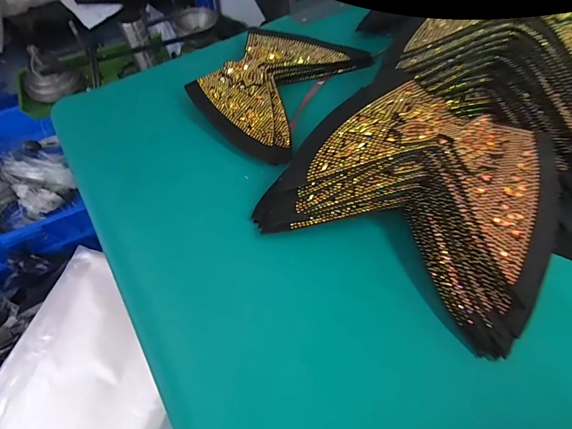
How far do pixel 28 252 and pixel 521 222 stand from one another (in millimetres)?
1246

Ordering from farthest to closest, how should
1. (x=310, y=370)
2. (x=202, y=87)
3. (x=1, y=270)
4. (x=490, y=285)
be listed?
(x=1, y=270)
(x=202, y=87)
(x=310, y=370)
(x=490, y=285)

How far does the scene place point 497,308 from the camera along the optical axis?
24.8cm

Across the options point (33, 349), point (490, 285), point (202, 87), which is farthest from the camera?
point (33, 349)

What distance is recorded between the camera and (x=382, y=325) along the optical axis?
0.296 m

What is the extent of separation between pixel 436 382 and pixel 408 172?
167 mm

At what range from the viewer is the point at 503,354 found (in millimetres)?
245

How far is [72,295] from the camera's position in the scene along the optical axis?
0.605 meters

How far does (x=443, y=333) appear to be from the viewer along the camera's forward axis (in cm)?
27.8

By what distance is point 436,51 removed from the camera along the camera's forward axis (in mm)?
324

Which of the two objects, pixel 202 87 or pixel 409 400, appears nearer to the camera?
pixel 409 400

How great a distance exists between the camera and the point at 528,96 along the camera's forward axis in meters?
0.314

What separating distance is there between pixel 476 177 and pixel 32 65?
0.921m

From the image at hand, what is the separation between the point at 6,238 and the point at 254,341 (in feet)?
3.446

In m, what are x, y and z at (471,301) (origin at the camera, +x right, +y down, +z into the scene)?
(0.137, 0.064, 0.253)

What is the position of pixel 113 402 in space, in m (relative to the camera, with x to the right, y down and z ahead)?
(-0.263, 0.286, 0.524)

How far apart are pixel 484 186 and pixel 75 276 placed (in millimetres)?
660

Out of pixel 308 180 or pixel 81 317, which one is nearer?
pixel 308 180

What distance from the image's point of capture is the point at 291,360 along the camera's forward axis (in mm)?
292

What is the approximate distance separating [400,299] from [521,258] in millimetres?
96

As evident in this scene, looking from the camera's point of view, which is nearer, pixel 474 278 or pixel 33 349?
pixel 474 278

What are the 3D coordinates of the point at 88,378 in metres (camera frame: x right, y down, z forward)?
(-0.310, 0.256, 0.538)

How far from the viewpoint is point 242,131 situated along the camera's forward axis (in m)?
0.375
